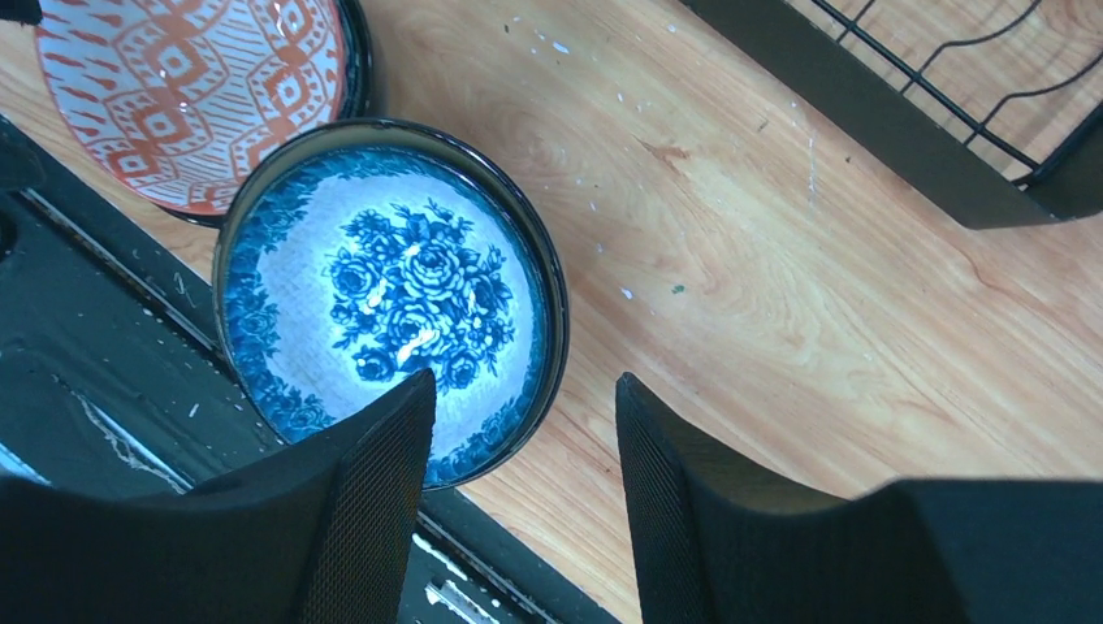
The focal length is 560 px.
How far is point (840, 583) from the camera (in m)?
0.040
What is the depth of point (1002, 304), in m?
0.264
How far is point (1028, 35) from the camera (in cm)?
25.3
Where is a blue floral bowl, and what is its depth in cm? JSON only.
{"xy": [388, 273], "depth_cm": 23.2}
